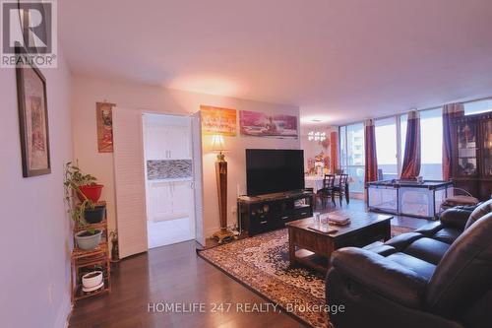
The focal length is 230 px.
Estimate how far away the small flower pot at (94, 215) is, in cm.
243.9
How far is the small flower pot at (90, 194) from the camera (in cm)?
261.3
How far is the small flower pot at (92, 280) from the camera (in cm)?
230.7
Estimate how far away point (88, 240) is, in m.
2.299
